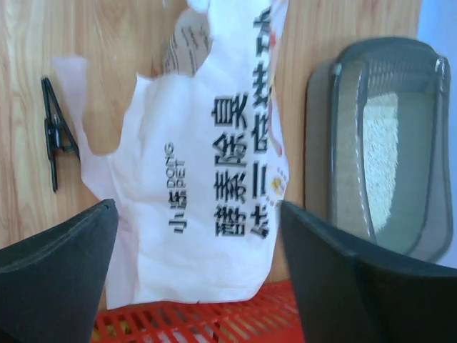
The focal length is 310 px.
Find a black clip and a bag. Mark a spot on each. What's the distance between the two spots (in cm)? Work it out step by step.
Black clip: at (56, 124), depth ≈ 28.0 cm
Bag: at (192, 175), depth ≈ 21.8 cm
Gap across the image ≈ 13.5 cm
Depth gap = 28.0 - 21.8 = 6.2 cm
Straight-line distance = √(gap across the image² + depth gap²) = √(13.5² + 6.2²) = 14.9 cm
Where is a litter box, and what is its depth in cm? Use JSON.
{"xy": [377, 182], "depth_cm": 54.3}
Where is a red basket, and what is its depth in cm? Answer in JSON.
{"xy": [259, 319], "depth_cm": 33.6}
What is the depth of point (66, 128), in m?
0.282
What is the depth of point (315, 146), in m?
0.413
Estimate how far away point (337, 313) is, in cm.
8.6
